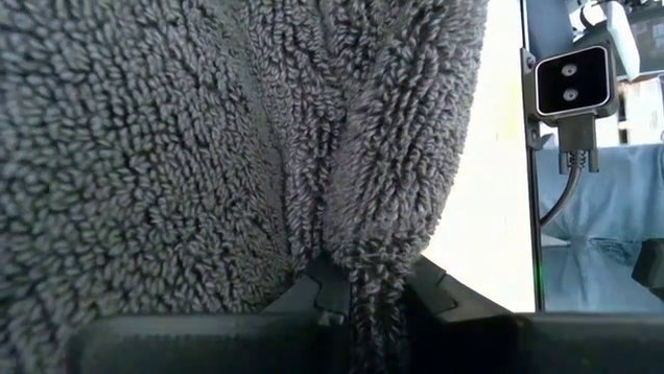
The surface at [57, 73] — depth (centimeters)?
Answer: 8.5 cm.
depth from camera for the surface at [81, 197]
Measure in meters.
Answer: 0.086 m.
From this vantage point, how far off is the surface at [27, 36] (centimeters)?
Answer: 8.2 cm.
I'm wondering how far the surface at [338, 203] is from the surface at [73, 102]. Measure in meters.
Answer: 0.073 m.
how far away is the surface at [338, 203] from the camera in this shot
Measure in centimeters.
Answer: 8.4 cm.
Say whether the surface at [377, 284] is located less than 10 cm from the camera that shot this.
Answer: Yes.
